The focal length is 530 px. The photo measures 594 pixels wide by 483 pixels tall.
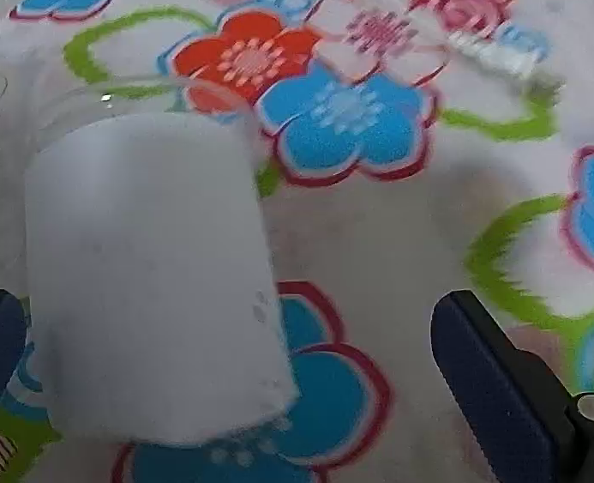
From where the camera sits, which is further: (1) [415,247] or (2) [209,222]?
(1) [415,247]

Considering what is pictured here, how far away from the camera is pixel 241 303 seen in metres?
0.122

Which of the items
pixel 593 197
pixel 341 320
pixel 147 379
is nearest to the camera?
pixel 147 379

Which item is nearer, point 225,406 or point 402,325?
point 225,406

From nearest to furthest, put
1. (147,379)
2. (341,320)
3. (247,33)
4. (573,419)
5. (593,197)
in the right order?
(573,419) < (147,379) < (341,320) < (593,197) < (247,33)

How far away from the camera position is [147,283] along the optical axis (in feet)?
0.370

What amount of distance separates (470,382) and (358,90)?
14.9 centimetres

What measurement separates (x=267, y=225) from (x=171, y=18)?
12.3 centimetres

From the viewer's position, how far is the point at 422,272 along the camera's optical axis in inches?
7.29

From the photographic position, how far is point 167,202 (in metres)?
0.120

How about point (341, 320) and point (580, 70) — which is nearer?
point (341, 320)

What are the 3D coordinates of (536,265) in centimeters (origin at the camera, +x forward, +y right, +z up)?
(18.7, 9.1, -1.2)

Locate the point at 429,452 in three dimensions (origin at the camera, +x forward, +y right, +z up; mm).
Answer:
(158, 43, -69)

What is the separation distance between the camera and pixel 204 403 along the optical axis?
0.356 feet

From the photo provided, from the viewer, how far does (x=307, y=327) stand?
17.5cm

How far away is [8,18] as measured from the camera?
23.6cm

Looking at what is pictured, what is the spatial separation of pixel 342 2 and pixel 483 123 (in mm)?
96

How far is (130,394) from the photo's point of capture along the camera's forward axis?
106 mm

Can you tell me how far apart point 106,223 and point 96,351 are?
30 mm

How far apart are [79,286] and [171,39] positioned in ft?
0.518

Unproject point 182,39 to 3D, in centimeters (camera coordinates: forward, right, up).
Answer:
(23.1, -5.3, 9.5)

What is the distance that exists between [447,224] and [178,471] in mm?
127

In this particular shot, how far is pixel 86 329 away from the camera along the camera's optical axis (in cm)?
11.1
